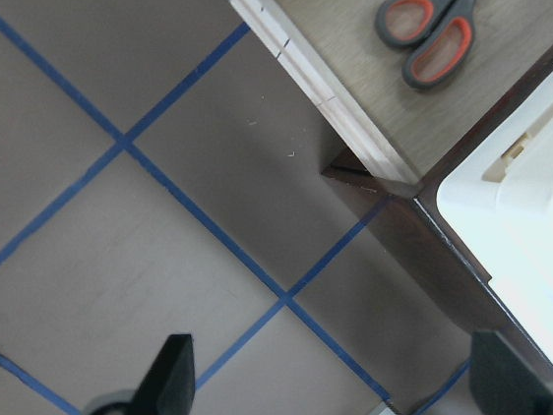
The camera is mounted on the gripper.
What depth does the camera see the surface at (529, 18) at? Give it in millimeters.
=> 361 mm
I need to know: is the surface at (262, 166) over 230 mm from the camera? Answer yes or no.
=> yes
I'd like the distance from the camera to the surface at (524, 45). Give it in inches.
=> 14.3 in
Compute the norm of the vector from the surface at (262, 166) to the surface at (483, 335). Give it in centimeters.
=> 36.0 cm
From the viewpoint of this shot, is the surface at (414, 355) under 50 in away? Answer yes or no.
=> yes
